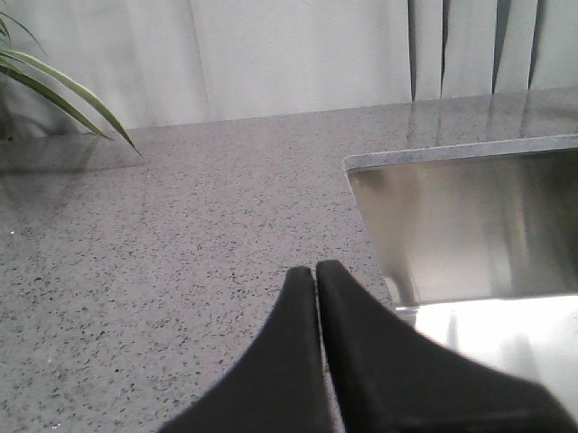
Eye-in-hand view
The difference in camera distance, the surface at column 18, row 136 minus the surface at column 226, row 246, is twelve inches.
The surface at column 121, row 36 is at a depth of twenty-two inches.
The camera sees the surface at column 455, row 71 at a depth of twenty-three inches.
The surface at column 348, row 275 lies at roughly four inches from the camera.
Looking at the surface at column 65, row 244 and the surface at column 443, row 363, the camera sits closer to the surface at column 443, row 363.
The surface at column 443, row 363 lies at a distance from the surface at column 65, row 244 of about fourteen inches.
